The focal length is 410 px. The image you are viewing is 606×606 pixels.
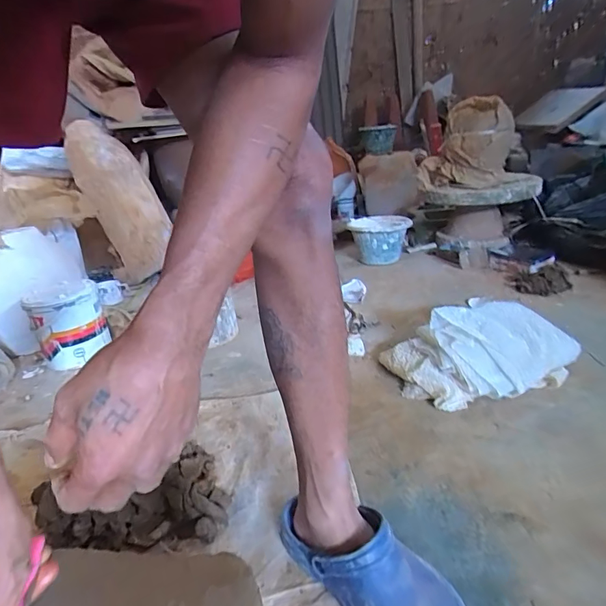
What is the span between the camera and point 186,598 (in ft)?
1.03

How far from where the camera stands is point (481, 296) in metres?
1.21

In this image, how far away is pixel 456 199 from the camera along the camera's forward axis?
4.981 ft

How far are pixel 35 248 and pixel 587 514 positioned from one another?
139.0cm

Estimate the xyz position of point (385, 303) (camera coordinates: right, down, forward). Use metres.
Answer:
(0.268, 0.003, 1.326)

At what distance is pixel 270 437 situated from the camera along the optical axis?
75.1 centimetres

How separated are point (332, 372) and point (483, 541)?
12.98 inches

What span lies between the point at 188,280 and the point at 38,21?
13.22 inches

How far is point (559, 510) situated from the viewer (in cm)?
57.4

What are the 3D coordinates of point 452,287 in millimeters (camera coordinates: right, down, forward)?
(485, -50, 1325)

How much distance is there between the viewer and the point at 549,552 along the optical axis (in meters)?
0.52

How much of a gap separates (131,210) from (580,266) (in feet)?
5.41

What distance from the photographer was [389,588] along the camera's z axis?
1.450 feet

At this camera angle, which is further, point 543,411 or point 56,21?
point 543,411

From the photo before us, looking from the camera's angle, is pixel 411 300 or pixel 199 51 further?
pixel 411 300

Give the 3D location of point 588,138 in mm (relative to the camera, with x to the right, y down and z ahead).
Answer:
(1599, -921, 2284)

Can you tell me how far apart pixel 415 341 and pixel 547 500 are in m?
0.42

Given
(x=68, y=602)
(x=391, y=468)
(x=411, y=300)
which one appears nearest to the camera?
(x=68, y=602)

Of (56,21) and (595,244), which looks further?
(595,244)

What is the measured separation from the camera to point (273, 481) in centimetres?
66.5

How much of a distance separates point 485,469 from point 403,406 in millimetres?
200

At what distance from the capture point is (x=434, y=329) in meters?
0.92

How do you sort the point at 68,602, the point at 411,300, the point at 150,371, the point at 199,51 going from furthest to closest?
1. the point at 411,300
2. the point at 199,51
3. the point at 68,602
4. the point at 150,371
